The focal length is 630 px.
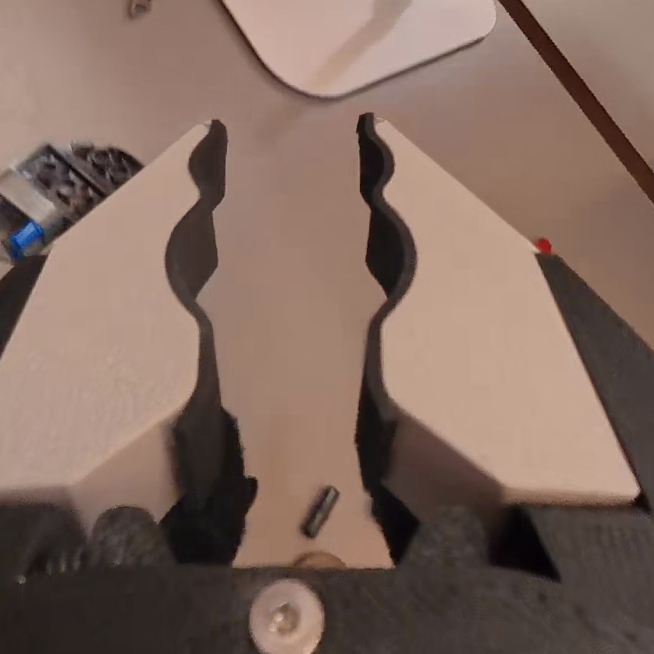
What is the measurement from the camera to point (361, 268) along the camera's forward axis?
25.1cm

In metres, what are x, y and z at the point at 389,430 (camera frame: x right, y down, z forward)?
(0.007, 0.011, 0.077)

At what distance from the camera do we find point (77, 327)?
0.265ft

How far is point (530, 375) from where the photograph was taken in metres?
0.08

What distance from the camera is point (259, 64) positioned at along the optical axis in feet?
0.83

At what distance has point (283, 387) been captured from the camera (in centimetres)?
22.5

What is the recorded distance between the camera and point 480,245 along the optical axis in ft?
0.31

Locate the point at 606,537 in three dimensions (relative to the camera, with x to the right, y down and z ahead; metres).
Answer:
(0.026, 0.018, 0.067)

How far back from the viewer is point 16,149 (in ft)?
0.65

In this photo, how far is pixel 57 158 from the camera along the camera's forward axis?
0.19m

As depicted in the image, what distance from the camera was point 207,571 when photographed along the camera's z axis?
0.06 m

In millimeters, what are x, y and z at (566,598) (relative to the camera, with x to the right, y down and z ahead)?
(19, 21, 58)
